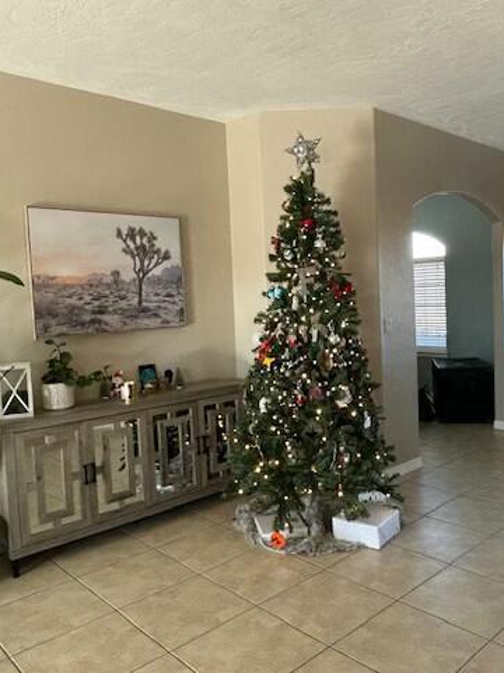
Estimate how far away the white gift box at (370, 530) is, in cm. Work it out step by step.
Endpoints: (332, 527), (400, 527)
True span: about 39.1 cm
Apparent span = 400 - 332 = 68 px
Focal length: about 560 px
Distance from the camera = focal length * true span / apparent span = 560 * 39.1 / 68 = 322.0 cm
